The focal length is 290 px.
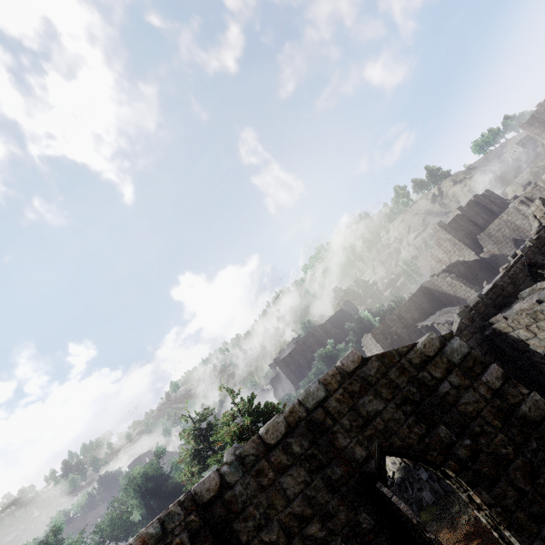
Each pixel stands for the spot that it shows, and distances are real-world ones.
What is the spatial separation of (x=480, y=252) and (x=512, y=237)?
531cm

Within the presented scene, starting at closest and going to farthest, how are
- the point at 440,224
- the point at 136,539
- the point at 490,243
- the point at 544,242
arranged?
the point at 136,539 < the point at 544,242 < the point at 490,243 < the point at 440,224

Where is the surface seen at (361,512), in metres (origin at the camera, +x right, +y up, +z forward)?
(1.80, -4.80, 5.91)

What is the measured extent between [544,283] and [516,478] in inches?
365

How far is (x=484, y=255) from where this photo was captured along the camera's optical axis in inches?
1507

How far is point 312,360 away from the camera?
178 ft

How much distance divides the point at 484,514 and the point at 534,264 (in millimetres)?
14810

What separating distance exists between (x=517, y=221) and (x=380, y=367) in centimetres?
3684

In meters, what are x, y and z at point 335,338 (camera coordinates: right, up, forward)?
(12.16, -12.59, 55.82)

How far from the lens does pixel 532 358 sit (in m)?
12.2

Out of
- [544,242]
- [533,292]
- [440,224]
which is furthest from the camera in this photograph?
[440,224]

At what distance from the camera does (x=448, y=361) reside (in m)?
7.14

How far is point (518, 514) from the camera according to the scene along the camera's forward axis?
584 centimetres

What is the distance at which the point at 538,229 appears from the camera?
55.4 ft

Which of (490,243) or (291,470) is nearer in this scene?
(291,470)

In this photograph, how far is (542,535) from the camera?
224 inches

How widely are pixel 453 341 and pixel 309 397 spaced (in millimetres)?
3922

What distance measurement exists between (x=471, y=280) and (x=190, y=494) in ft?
138

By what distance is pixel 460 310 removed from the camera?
560 inches

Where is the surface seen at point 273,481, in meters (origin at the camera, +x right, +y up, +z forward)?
(0.04, -4.37, 6.17)

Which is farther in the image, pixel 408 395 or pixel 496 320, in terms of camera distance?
pixel 496 320

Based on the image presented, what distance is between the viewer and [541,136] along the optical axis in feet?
231

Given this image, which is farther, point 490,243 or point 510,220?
point 490,243
